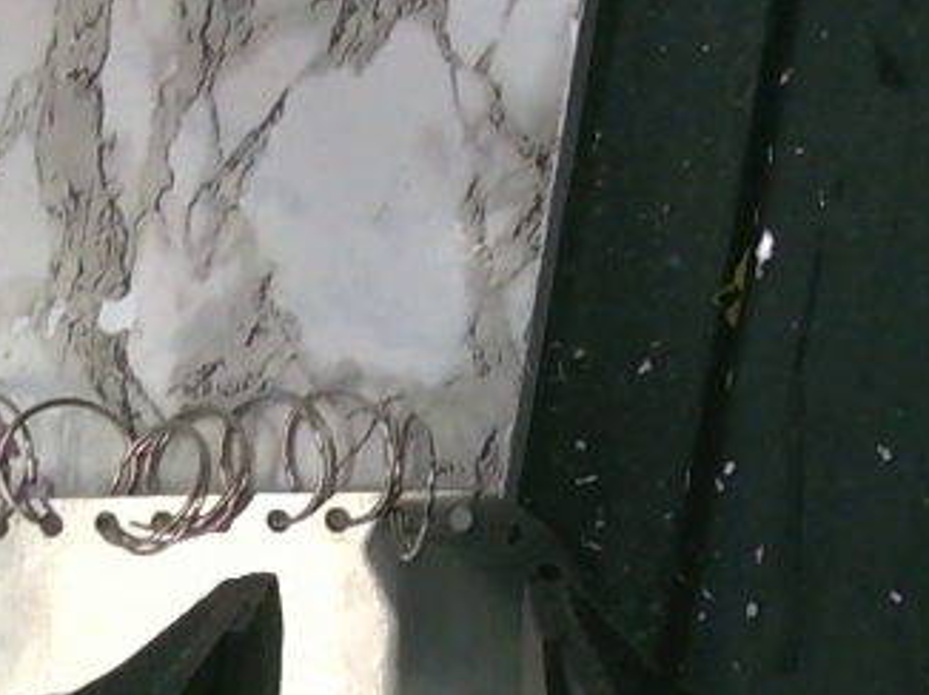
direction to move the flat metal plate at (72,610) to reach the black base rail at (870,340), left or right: right
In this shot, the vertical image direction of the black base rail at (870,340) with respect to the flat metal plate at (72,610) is up.
